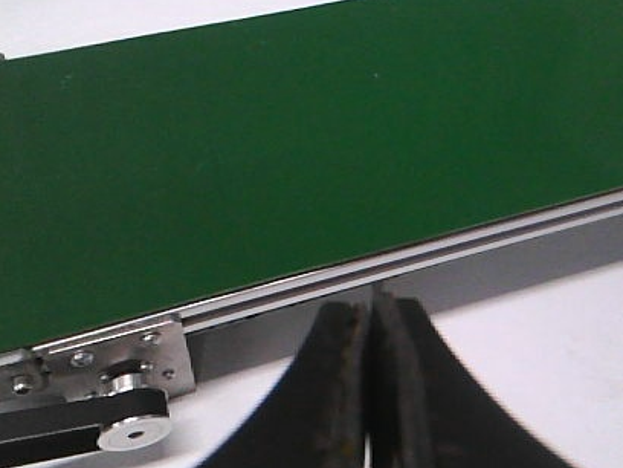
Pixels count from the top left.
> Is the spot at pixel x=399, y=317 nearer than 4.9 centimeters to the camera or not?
no
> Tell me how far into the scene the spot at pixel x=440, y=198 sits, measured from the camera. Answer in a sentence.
The camera is separated from the spot at pixel x=440, y=198 by 31.4 centimeters.
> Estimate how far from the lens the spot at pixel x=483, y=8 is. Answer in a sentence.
The depth of the spot at pixel x=483, y=8 is 38.0 centimeters.
